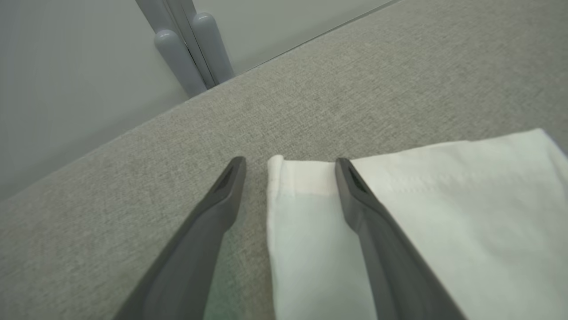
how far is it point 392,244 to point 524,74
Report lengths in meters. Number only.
0.158
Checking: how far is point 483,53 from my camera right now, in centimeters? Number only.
13.5
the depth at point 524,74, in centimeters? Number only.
12.9
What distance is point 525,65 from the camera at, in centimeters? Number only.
13.3
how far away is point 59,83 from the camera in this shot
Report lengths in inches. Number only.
9.4
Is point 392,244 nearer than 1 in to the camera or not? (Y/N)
N
